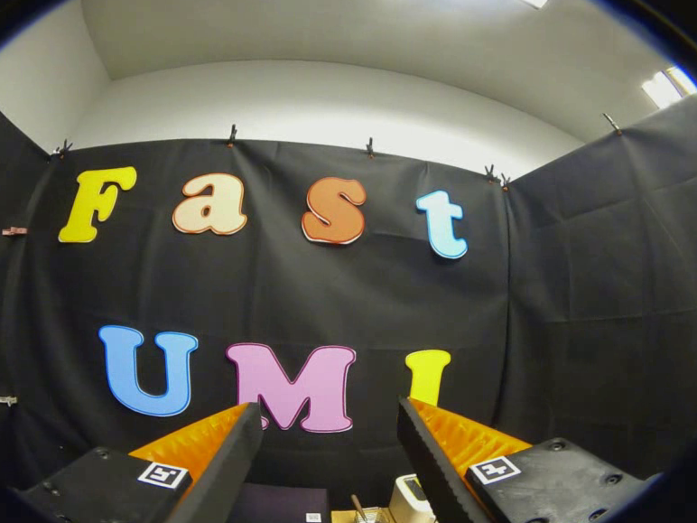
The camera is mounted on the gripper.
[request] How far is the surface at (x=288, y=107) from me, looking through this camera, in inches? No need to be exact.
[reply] around 62 in
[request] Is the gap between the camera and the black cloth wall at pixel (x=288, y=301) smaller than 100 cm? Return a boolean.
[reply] true
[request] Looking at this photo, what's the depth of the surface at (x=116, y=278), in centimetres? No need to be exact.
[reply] around 69 cm
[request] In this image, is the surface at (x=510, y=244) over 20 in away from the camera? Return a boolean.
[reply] true
